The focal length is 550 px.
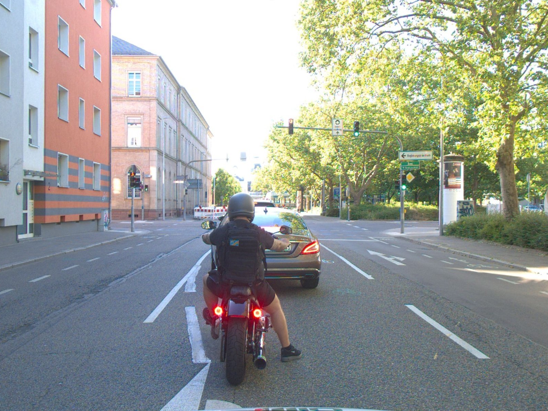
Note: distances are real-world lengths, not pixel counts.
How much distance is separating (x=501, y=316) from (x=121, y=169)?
43.6 m

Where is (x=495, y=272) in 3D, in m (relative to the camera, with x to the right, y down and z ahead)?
(5.30, 1.53, 13.31)

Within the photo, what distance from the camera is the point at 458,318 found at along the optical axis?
25.3 ft

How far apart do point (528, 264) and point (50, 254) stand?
13.5 metres

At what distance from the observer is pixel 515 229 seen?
19157 mm

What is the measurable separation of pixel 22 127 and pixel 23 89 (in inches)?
51.2

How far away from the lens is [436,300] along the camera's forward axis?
9139mm

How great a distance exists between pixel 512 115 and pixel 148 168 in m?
33.7

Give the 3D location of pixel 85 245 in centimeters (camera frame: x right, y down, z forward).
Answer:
(-686, 140, 2011)

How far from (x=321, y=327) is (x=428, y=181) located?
5853 cm

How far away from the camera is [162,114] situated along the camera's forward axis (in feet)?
169

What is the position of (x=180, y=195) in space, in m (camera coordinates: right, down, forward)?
(-10.28, -1.04, 60.51)

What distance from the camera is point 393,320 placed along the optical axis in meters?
7.48

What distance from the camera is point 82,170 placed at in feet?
87.4

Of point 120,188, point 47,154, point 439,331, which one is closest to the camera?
point 439,331

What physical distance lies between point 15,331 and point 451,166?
1140 inches

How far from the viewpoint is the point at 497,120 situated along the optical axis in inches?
791

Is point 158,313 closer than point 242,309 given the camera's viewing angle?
No

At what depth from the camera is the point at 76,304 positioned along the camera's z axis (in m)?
8.64

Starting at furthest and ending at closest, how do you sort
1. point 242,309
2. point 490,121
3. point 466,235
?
point 466,235, point 490,121, point 242,309

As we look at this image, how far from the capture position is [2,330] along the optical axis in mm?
6969

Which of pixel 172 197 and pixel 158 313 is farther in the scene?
pixel 172 197

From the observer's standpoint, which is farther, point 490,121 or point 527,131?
point 527,131
